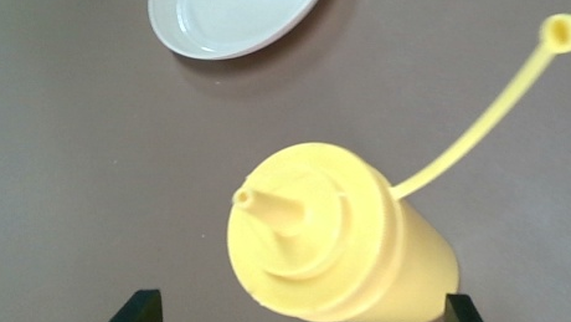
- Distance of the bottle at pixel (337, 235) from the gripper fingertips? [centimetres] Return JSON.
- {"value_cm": 3.0}
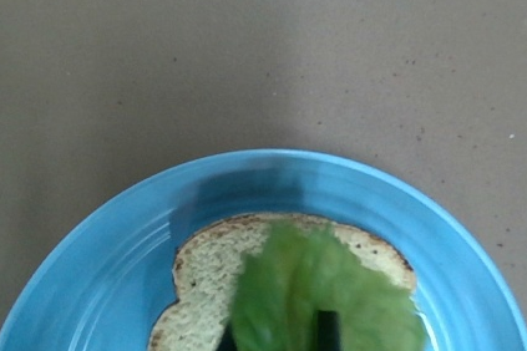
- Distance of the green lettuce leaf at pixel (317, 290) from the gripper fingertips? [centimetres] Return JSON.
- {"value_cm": 2.3}
